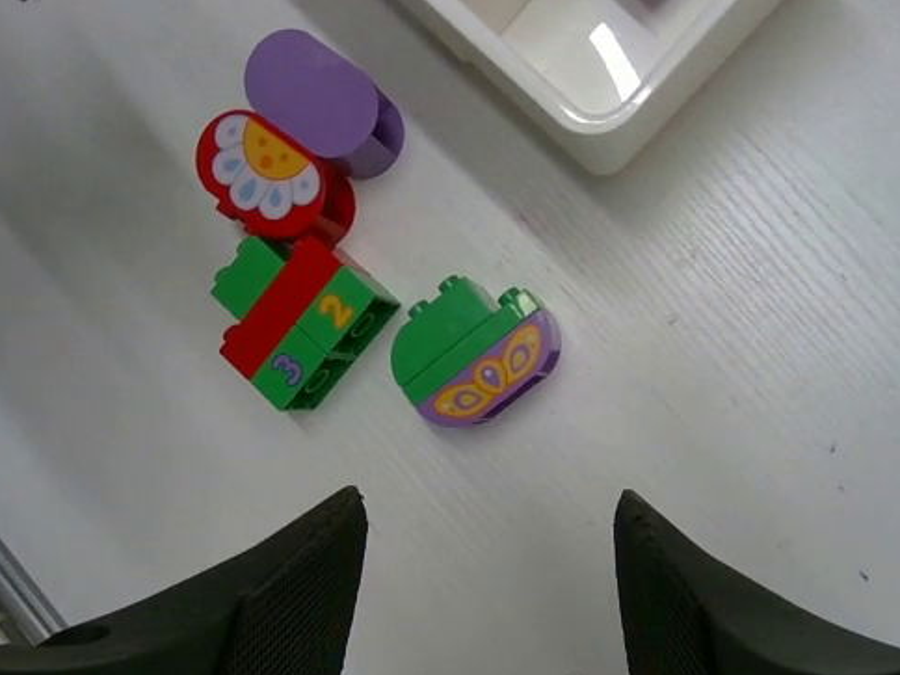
Input: Estimate how far the purple lego at 304,88 sits to the left or right of the gripper tips. [millimeters] Leave out the unit. Positive means right.
Output: -82
Input: How far forward of the tool tip is the purple lego at 304,88, along the tool axis in millimeters? Leave out the unit.
Output: 210
